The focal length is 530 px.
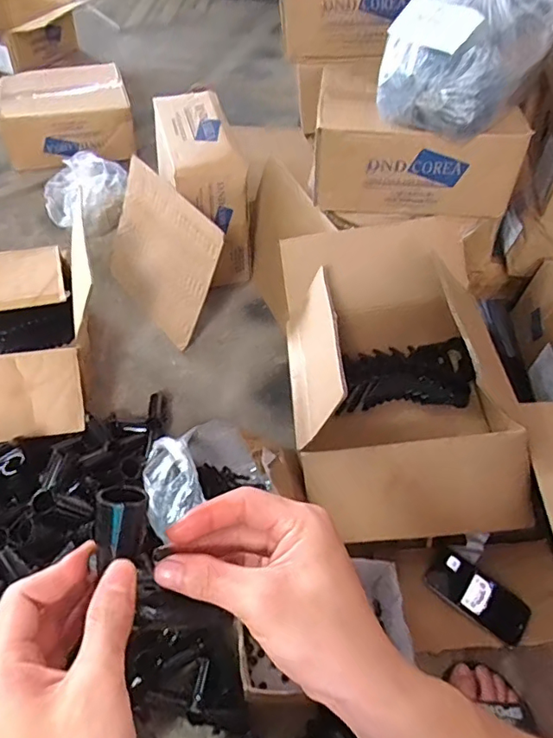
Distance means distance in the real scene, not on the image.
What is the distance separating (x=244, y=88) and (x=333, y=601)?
2060 millimetres

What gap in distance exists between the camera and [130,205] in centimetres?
107.8

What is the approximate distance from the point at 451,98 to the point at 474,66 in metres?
0.046

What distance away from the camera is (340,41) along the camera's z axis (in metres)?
0.997

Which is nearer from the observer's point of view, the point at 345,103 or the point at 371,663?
the point at 371,663

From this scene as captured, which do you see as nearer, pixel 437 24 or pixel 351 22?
pixel 437 24

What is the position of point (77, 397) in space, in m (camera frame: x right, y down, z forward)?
(-0.319, 0.045, 0.843)

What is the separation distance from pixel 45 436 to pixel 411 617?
616 mm

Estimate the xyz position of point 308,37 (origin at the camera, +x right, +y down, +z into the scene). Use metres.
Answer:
(0.062, -0.638, 1.015)

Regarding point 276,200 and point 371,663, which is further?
point 276,200

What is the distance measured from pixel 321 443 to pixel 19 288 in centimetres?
61.0

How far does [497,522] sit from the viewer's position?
2.344 feet

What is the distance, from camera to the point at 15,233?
1.225 m

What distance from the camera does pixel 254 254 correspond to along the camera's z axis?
118.5 cm

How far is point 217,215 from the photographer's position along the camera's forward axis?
102.0 cm

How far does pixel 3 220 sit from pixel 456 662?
50.83 inches

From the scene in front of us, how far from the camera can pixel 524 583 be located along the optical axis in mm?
773

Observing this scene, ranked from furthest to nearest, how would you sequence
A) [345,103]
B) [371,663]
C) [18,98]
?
[18,98], [345,103], [371,663]

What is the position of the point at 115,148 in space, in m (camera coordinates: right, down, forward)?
(-0.442, -0.606, 1.446)

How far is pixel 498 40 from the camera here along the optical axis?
2.384 ft

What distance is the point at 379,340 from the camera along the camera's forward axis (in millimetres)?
988

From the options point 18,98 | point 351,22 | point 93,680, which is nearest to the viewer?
point 93,680

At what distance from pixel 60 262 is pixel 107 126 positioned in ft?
1.986
